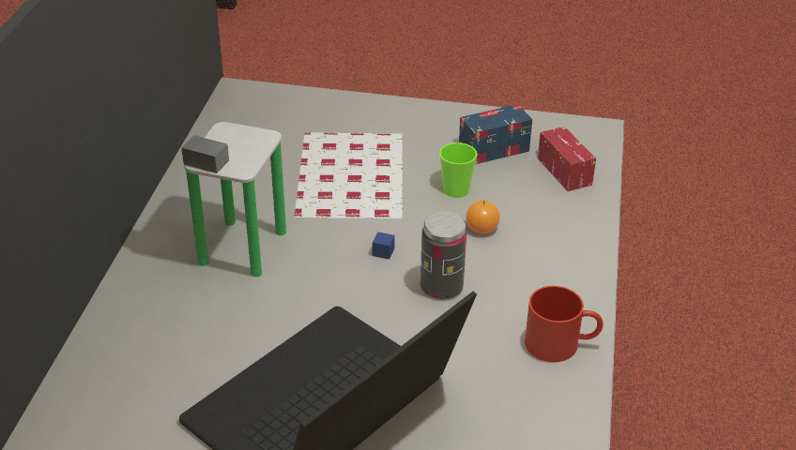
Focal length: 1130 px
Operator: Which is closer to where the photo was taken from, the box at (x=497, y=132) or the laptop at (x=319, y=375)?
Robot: the laptop
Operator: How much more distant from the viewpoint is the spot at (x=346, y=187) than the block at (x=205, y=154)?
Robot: 0.36 m
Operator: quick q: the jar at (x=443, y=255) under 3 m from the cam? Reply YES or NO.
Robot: YES
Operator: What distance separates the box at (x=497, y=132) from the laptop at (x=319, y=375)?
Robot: 0.72 m
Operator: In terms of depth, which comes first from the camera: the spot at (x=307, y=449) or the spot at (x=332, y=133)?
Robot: the spot at (x=307, y=449)
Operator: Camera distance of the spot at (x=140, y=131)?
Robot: 2.14 m
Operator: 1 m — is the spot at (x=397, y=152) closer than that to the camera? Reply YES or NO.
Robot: NO
